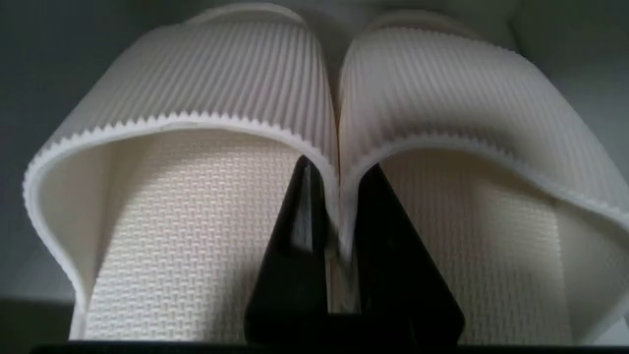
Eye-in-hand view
the surface at [106, 34] / the surface at [60, 51] distance (cm):
2.9
sensor-to-surface at [57, 85] distance (cm):
18.8
sensor-to-surface at [106, 34] distance (cm):
20.4
the surface at [59, 70] to the surface at [28, 73] dist (cm):
1.6
